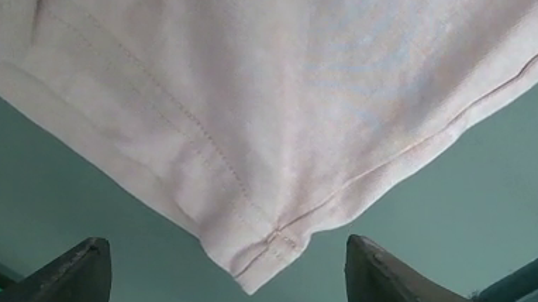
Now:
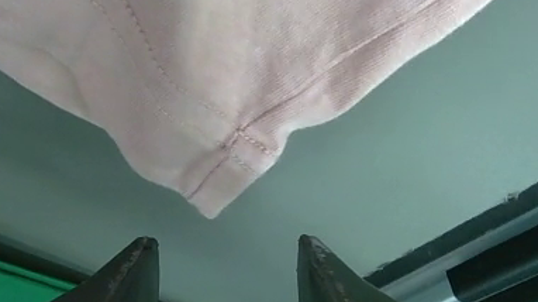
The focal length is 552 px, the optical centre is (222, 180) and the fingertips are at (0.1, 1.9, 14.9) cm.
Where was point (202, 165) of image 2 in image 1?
[248, 253]
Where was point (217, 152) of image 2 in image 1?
[260, 245]
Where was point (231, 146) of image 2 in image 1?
[271, 241]
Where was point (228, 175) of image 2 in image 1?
[267, 262]
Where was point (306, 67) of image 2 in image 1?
[326, 187]
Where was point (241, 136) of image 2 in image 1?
[278, 235]
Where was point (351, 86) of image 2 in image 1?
[356, 202]
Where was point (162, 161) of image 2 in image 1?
[221, 247]
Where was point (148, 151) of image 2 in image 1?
[211, 240]
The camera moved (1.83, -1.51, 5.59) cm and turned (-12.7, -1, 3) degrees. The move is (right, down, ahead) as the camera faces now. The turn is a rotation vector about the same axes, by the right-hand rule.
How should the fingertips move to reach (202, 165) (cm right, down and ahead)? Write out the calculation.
Match in image 1: (248, 253)
Lens distortion: small
With the camera's turn undone = (248, 253) rotated by (12.7, 1, -3) degrees = (258, 128)
Parallax in x = 258 - 202 = 56 px
Pixels from centre = 258 - 222 = 36 px
Depth = (focal length * move right - pixels from centre * move ahead) / parallax = (552 * 1.83 - 36 * 5.59) / 56 = (1010.16 - 201.24) / 56 = 808.92 / 56 = 14.4 cm
Right of the camera = (x - centre x) * depth / focal length = (202 - 222) * 14.4 / 552 = -0.5 cm
Down from the camera = (y - centre y) * depth / focal length = (165 - 180) * 14.4 / 552 = -0.4 cm
From the fingertips = (right, down, depth) - fingertips = (-0.5, -0.4, 14.4) - (0.1, 1.9, 14.9) = (-0.6, -2.3, -0.5) cm
Between the fingers? no
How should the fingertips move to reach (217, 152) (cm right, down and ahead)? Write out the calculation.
Match in image 1: (260, 245)
Lens distortion: small
With the camera's turn undone = (260, 245) rotated by (12.7, 1, -3) degrees = (270, 120)
Parallax in x = 270 - 217 = 53 px
Pixels from centre = 270 - 222 = 48 px
Depth = (focal length * move right - pixels from centre * move ahead) / parallax = (552 * 1.83 - 48 * 5.59) / 53 = (1010.16 - 268.32) / 53 = 741.84 / 53 = 14.0 cm
Right of the camera = (x - centre x) * depth / focal length = (217 - 222) * 14.0 / 552 = -0.1 cm
Down from the camera = (y - centre y) * depth / focal length = (152 - 180) * 14.0 / 552 = -0.7 cm
From the fingertips = (right, down, depth) - fingertips = (-0.1, -0.7, 14.0) - (0.1, 1.9, 14.9) = (-0.2, -2.6, -0.9) cm
Between the fingers? no
